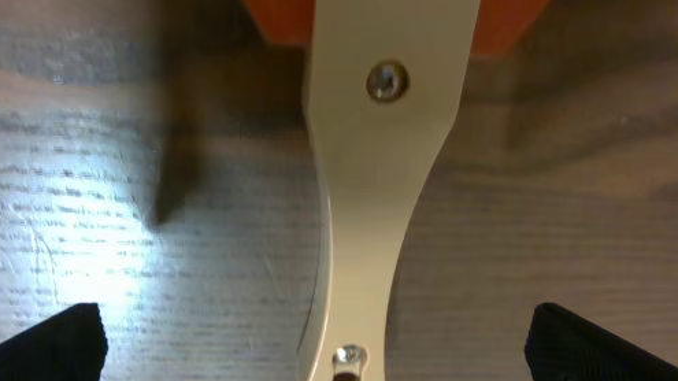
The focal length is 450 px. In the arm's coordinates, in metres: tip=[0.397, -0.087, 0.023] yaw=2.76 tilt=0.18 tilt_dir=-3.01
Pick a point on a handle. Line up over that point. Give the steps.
Handle: at (317, 372)
Where the gripper would land: (293, 260)
Gap right in the image ≈ 0.004 m
Gap up in the image ≈ -0.027 m
Image right, in the arm's axes = (cos(yaw), sin(yaw)) = (cos(2.76), sin(2.76)) = (-0.928, 0.372)
Image up, in the arm's axes = (-sin(yaw), cos(yaw)) = (-0.372, -0.928)
Move = gap right * image right + gap up * image up = 0.004 * (-0.928, 0.372) + (-0.027) * (-0.372, -0.928) = (0.006, 0.027) m
Target = tip + move = (0.397, -0.087) + (0.006, 0.027) = (0.403, -0.060) m
Length of the move = sqrt(0.006^2 + 0.027^2) = 0.028 m
Lined up before moving (within 0.02 m)? 0.028 >= 0.02, so no
